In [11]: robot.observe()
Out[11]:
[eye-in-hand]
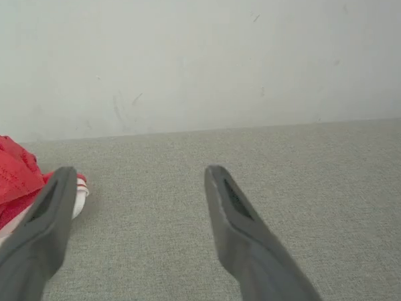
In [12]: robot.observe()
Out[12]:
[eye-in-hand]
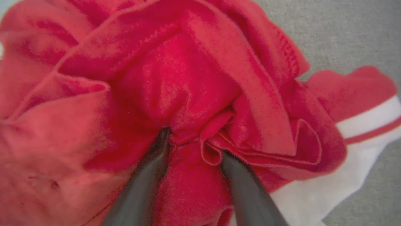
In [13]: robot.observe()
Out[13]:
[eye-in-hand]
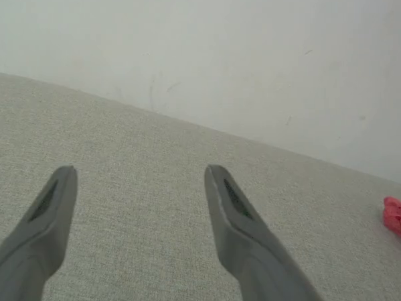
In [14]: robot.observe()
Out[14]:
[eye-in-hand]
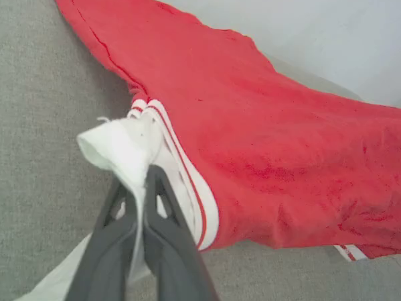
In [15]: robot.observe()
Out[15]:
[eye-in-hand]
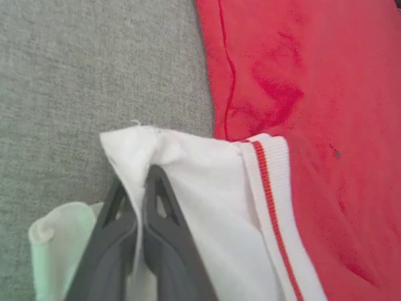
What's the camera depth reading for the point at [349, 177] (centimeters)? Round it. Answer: Maybe 20 cm.
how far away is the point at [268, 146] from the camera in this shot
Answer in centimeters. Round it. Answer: Somewhere near 14 cm.
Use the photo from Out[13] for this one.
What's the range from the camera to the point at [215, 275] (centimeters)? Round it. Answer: Looks like 25 cm.
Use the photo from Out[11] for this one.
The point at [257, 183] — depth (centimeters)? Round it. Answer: It's roughly 36 cm from the lens.
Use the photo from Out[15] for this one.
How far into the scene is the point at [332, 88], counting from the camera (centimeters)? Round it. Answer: The camera is 21 cm from the point at [332, 88].
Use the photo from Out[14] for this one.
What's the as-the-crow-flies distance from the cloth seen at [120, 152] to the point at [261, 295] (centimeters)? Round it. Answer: They're about 23 cm apart.
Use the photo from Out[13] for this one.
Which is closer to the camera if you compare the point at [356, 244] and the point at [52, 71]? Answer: Closer: the point at [356, 244]
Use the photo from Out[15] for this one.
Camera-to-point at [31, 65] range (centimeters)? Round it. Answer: 10 cm, roughly.
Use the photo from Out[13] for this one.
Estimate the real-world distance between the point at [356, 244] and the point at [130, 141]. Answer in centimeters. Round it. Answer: About 24 cm, straight-line.
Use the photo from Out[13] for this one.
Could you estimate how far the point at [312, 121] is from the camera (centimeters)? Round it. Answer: About 65 cm from the camera.
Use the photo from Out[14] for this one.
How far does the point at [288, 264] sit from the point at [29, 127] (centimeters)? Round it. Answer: I'd say 25 cm.
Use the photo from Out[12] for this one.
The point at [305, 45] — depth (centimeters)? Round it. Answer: About 13 cm from the camera.
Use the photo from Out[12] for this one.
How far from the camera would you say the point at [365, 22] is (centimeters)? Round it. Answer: I'd say 13 cm.
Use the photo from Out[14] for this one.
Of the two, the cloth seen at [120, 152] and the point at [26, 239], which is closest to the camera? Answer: Going with the cloth seen at [120, 152].
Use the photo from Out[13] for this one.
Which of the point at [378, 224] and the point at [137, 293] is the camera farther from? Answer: It's the point at [378, 224].
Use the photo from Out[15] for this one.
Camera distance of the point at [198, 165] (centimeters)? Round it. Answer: Estimated at 12 cm.
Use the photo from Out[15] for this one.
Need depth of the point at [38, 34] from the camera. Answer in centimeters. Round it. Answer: Somewhere near 10 cm.
